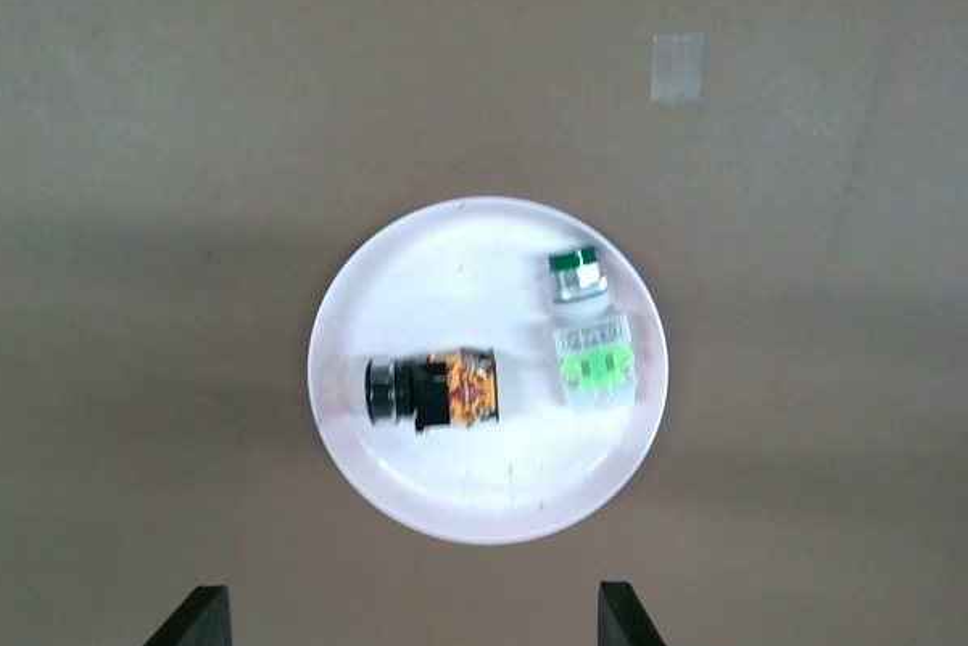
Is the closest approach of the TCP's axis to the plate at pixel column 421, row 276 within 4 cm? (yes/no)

No

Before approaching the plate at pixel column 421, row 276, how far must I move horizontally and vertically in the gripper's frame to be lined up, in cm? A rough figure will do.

Left 1 cm and up 9 cm

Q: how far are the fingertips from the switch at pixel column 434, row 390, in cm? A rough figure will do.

15 cm

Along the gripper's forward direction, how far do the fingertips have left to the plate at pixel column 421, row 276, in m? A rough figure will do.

0.17 m

